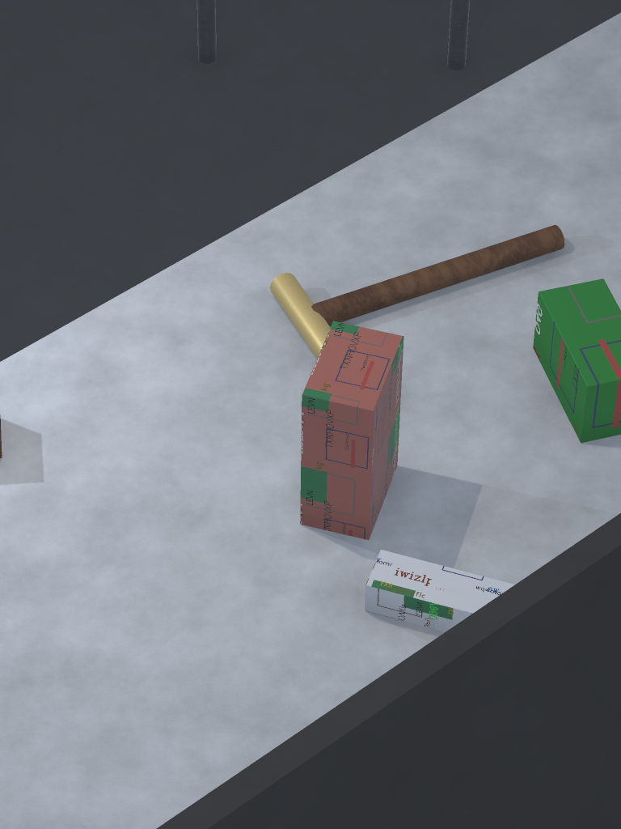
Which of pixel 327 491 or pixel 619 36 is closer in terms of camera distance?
pixel 327 491

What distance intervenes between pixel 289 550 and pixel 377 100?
1.824m

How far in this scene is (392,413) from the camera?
2.429 m

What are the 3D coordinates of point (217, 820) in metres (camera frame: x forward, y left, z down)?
(1.674, 0.056, 0.245)

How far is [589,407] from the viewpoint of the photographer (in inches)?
98.71

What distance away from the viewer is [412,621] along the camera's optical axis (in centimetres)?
238.6

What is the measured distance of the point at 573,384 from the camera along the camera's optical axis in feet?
8.280

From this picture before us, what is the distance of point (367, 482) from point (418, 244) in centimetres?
39.8

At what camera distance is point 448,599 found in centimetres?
236.2

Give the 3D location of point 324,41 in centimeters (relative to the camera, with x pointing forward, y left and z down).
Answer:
(426.4, -2.2, -57.2)

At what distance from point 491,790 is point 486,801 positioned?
0.034ft

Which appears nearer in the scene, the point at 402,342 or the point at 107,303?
the point at 402,342

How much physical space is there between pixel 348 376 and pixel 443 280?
0.329m

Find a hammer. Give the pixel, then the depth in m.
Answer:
(405, 285), 2.649 m

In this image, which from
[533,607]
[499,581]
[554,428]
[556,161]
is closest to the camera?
[533,607]

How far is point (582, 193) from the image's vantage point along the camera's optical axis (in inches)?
109.40

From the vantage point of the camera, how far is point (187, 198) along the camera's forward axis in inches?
157.84

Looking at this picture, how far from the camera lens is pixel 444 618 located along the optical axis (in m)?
2.369
